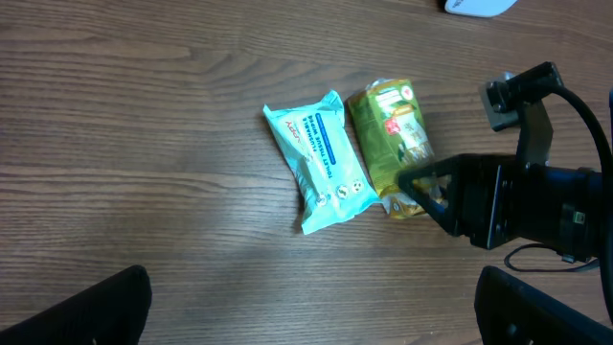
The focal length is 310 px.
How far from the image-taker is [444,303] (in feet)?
1.091

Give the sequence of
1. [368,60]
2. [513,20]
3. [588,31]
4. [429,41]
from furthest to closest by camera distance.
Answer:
[588,31], [513,20], [429,41], [368,60]

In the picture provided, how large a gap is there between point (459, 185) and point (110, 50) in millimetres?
326

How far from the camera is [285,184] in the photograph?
30.7 centimetres

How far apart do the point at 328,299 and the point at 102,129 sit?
0.260 m

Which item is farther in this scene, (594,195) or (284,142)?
(284,142)

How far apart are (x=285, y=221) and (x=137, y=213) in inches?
5.23

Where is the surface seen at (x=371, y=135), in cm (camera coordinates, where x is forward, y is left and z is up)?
(30.0, -6.1, 3.7)

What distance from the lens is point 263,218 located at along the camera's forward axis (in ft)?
0.977

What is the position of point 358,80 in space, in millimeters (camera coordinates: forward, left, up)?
(342, -56, 103)

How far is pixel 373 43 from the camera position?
0.352 meters

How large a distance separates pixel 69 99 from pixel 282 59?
197mm

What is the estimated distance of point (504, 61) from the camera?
1.300 feet

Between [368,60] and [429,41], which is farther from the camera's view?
[429,41]

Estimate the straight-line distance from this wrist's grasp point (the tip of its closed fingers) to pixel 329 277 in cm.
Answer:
22.3

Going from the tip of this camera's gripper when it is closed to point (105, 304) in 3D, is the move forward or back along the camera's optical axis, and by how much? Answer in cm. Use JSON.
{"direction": "back", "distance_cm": 2.5}

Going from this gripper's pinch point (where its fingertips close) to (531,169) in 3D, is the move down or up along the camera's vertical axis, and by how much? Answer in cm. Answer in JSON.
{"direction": "up", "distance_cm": 3.7}

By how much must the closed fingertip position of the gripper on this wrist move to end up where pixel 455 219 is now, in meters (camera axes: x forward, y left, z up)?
(0.150, -0.118, -0.003)

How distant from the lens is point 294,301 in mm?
295

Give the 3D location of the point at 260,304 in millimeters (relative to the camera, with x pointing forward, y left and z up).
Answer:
(288, 44, -121)

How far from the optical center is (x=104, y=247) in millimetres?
263

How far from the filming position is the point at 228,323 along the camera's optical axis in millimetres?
279

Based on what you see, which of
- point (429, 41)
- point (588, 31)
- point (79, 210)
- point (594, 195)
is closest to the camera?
point (594, 195)

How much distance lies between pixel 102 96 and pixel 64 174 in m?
0.075

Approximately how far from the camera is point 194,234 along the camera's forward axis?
282mm

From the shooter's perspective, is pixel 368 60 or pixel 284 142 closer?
pixel 284 142

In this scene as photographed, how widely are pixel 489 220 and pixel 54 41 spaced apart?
38.8 centimetres
